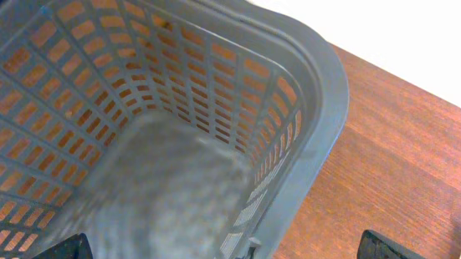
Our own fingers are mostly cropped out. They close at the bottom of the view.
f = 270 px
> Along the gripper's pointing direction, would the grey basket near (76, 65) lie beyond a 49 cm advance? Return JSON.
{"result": false}
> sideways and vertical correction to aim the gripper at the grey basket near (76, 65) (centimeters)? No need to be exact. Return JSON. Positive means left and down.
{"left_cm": 19, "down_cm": -2}
